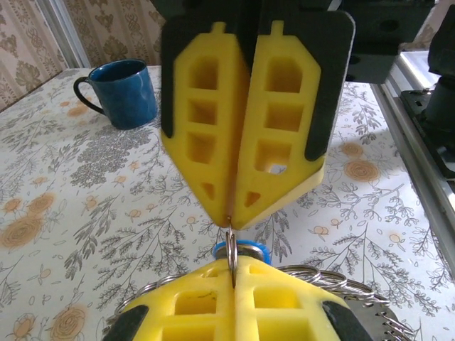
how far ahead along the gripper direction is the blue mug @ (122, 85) Close to 34.0 cm.
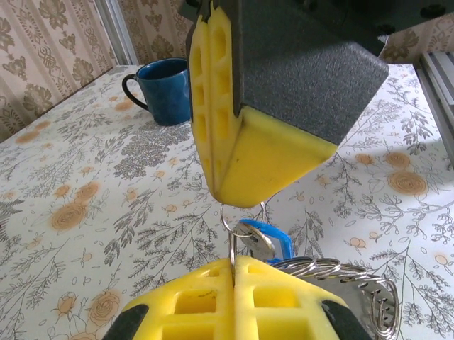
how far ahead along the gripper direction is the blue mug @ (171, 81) Close to 35.8 cm.
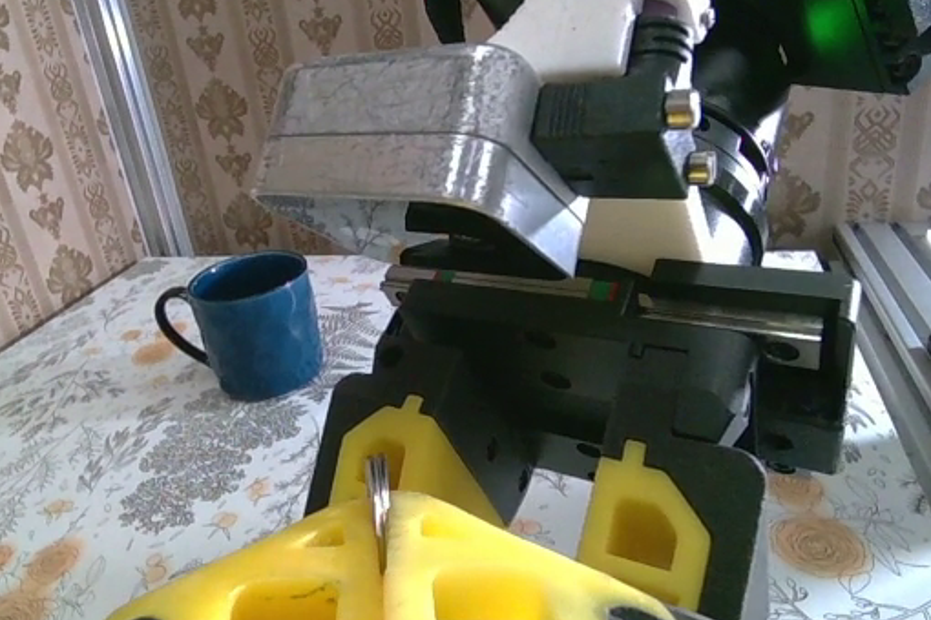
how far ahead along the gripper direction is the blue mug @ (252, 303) Close to 35.2 cm.
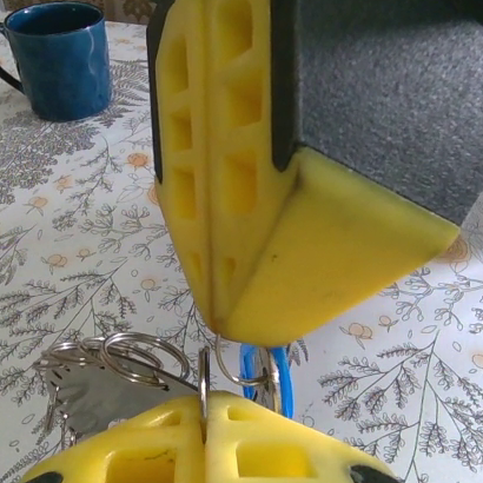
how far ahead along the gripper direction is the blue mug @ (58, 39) Close to 35.1 cm.
